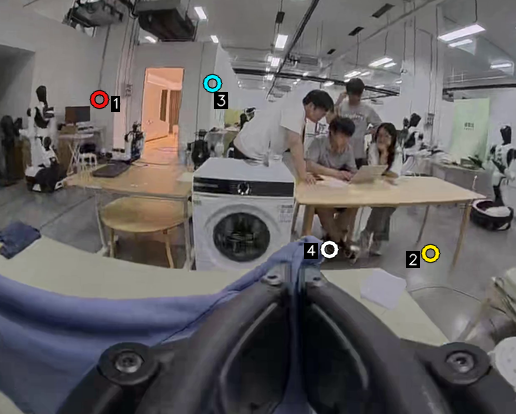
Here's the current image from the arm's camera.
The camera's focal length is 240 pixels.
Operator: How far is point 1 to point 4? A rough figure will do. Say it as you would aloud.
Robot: twenty feet
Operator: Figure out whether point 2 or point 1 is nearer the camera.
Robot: point 2
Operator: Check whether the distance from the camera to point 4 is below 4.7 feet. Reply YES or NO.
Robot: NO
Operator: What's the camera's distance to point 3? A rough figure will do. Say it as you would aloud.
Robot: eighteen feet
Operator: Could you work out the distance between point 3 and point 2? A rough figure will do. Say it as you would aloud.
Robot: nineteen feet
